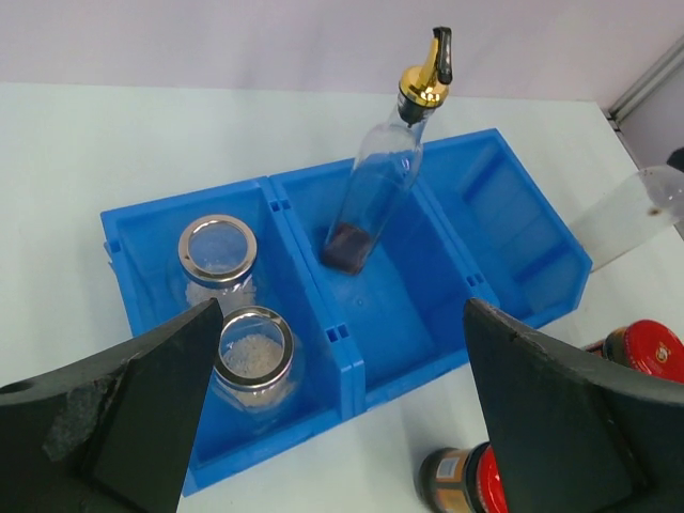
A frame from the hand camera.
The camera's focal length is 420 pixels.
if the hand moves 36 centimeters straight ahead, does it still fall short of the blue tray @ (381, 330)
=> no
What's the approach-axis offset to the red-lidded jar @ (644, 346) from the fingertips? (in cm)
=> 10.2 centimeters
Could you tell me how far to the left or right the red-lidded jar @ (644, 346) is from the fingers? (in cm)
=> right by 28.4 centimeters
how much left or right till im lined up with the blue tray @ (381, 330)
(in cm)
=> right by 4.3 centimeters
